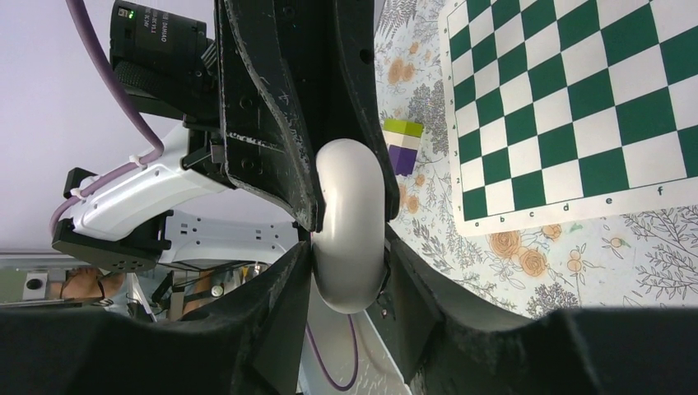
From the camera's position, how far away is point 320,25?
176 mm

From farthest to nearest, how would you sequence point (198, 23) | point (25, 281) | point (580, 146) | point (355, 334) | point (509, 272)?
point (25, 281) → point (355, 334) → point (509, 272) → point (580, 146) → point (198, 23)

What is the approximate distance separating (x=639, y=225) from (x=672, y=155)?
59 millimetres

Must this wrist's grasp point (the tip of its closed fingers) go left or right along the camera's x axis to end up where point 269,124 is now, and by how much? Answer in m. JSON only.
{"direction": "left", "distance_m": 0.037}

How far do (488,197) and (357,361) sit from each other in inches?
16.17

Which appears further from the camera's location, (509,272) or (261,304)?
(509,272)

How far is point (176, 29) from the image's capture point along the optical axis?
0.225 m

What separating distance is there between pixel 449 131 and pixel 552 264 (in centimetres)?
22.2

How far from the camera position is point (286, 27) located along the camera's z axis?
6.68 inches

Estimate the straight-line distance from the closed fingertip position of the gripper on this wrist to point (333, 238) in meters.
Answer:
0.027

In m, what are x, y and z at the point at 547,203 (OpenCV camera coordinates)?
(0.196, 0.002, 0.355)

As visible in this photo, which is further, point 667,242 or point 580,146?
point 580,146

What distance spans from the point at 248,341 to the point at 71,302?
0.932 m

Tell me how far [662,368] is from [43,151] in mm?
892

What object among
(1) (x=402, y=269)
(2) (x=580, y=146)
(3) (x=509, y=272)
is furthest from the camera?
(3) (x=509, y=272)

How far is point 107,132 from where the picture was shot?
0.693 m

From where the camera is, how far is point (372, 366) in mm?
613

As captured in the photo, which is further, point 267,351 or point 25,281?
point 25,281

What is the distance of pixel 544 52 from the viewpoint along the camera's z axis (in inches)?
14.53

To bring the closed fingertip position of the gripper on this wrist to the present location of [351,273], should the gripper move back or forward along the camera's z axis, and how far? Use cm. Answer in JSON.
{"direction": "back", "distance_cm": 2.3}

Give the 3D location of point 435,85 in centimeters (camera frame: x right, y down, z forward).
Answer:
(12.2, -17.1, 52.3)

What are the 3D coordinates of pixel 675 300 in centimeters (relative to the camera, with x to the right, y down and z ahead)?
(24.0, 7.4, 26.1)

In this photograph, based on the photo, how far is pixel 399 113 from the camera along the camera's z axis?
1.967 feet

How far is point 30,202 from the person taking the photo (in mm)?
702

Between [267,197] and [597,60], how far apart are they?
0.332 m

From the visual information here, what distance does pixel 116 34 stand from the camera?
8.23 inches

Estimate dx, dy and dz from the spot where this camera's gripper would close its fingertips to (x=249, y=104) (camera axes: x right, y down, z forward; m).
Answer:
(-0.049, -0.065, 0.022)
